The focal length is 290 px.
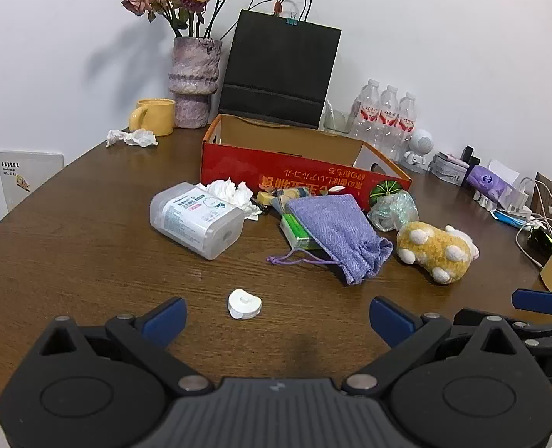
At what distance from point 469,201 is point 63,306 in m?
0.909

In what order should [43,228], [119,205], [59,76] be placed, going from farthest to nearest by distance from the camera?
[59,76], [119,205], [43,228]

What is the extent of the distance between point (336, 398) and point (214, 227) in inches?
9.03

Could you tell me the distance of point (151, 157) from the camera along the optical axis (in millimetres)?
489

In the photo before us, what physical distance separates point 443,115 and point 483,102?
0.644ft

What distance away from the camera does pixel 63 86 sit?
674mm

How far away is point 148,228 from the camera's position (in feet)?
1.008

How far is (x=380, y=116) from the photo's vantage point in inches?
29.45

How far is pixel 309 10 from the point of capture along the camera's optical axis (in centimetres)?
63.2

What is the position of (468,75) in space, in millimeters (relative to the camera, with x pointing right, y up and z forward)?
(644, 503, 712)

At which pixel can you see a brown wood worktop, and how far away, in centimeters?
(88,263), 23.9 centimeters

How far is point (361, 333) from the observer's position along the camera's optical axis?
0.782 ft

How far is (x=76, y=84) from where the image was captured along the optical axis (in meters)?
0.683

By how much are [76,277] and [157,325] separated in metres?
0.180

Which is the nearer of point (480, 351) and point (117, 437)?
point (117, 437)

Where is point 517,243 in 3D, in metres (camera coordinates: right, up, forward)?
(0.592, -0.045, 0.519)

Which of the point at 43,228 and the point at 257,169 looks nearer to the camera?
the point at 43,228

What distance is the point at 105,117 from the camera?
0.753m
